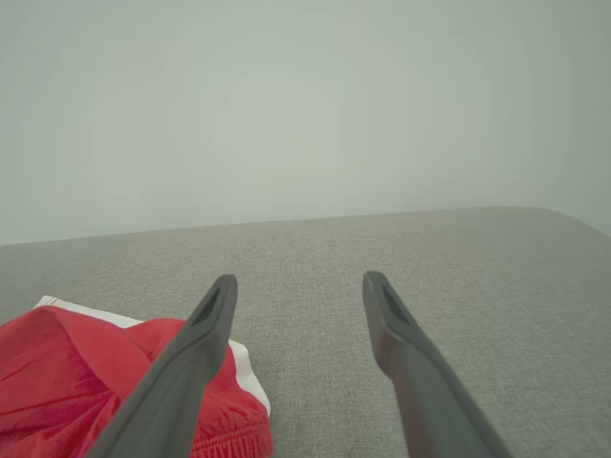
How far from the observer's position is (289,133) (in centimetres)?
57.6

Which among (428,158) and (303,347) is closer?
(303,347)

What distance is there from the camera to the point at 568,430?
17.4 cm

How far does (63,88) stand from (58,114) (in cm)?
5.1

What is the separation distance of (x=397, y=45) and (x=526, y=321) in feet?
1.478

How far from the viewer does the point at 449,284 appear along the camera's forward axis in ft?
0.972

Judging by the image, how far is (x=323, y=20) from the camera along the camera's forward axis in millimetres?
508

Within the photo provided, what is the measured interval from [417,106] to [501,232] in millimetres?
268

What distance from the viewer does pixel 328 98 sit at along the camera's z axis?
550 millimetres

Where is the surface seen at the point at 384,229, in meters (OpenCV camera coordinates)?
(0.101, 0.001, 0.411)

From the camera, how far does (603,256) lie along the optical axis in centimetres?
33.4

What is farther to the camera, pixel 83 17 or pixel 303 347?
pixel 83 17

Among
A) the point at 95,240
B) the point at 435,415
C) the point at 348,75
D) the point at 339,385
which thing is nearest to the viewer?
the point at 435,415

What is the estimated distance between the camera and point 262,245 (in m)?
0.388

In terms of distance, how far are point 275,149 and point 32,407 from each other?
511mm

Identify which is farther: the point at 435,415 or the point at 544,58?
the point at 544,58

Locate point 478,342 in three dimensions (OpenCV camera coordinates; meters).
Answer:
(0.131, 0.086, 0.233)

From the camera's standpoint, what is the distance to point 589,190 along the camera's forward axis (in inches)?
22.41

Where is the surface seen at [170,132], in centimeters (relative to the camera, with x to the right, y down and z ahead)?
(-24.6, -17.6, 58.0)

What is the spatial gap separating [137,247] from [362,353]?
33.1 centimetres

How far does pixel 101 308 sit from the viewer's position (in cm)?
28.9

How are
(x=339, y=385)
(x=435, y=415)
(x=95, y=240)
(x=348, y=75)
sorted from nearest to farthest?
(x=435, y=415)
(x=339, y=385)
(x=95, y=240)
(x=348, y=75)

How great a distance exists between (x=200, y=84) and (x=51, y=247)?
13.89 inches
